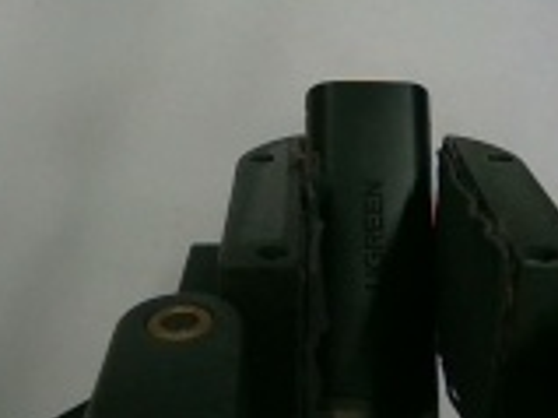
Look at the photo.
<question>Length of the straight line joining pixel x=107, y=19 and the small black plug at x=366, y=216?</question>
<answer>11.0 cm</answer>
<question>Length of the straight line joining pixel x=131, y=33 and pixel x=240, y=128?</question>
<answer>3.5 cm</answer>
<question>Length of the straight line joining pixel x=556, y=258 and pixel x=222, y=173?</question>
<answer>9.6 cm</answer>
<question>Length of the straight line joining pixel x=166, y=275 and pixel x=15, y=121?</question>
<answer>5.0 cm</answer>
<question>Camera distance of pixel x=15, y=121?</question>
<answer>16.7 cm</answer>
<question>Looking at this photo, what's the depth of the small black plug at x=366, y=216?</question>
<answer>8.8 cm</answer>
